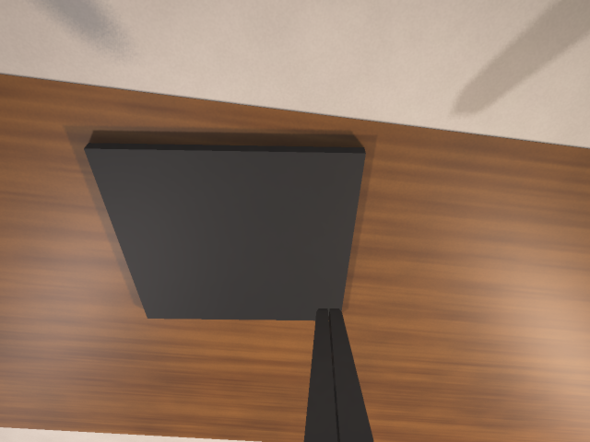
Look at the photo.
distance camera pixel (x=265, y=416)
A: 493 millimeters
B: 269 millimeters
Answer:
B
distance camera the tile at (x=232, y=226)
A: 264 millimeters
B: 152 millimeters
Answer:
B
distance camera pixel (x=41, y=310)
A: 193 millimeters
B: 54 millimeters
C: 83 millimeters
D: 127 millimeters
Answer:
A
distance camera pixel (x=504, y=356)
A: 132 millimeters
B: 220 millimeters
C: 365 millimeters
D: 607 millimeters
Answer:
B
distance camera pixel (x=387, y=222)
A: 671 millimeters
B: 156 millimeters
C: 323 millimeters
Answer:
B
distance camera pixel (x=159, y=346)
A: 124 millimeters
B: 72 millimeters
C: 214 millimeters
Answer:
C
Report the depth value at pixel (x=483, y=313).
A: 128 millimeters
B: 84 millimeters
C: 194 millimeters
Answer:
C
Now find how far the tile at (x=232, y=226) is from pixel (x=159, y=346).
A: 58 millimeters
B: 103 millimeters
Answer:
B
